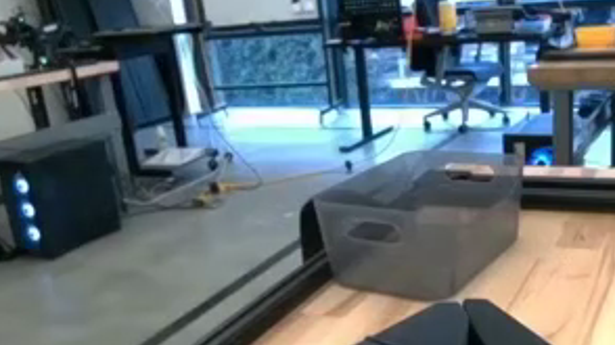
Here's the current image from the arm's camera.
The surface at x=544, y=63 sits 6.8 feet from the camera.
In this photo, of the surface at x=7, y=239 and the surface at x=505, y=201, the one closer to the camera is the surface at x=505, y=201.
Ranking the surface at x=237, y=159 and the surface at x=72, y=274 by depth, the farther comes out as the surface at x=237, y=159.
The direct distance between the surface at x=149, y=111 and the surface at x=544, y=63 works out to 10.6 feet.
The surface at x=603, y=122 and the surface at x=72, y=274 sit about 8.7 feet from each other.
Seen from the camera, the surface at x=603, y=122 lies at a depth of 10.6 feet.
